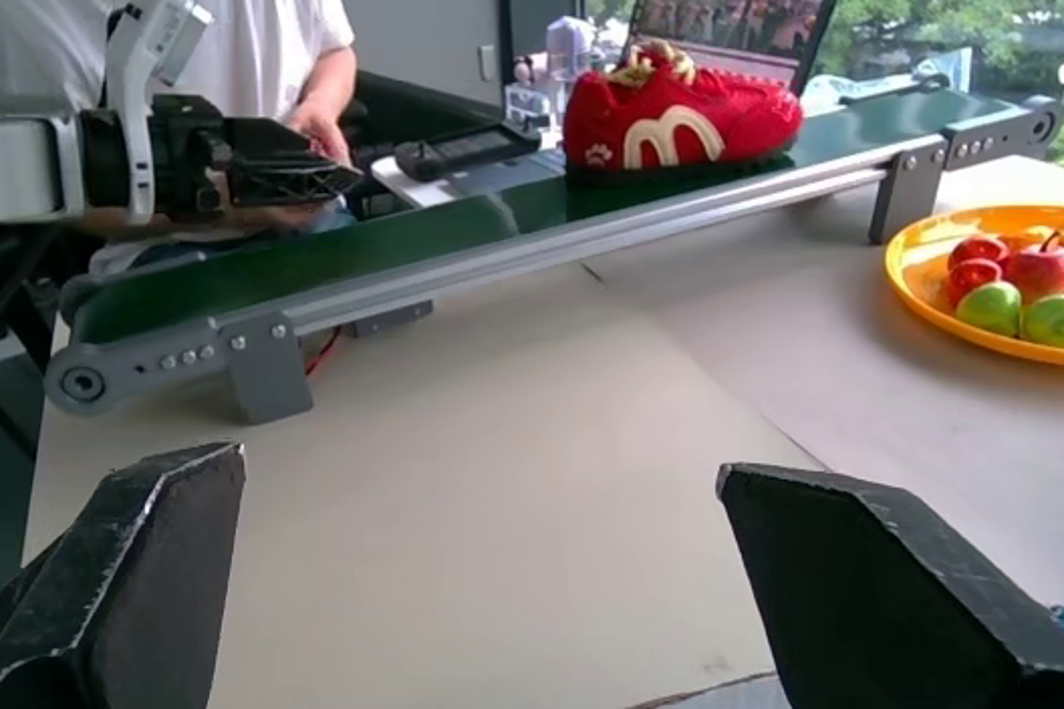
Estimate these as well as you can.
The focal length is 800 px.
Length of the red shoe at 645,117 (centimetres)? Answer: 13.9 cm
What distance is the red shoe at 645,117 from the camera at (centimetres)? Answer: 48.4 cm
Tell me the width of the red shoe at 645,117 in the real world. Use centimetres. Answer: 7.4 cm
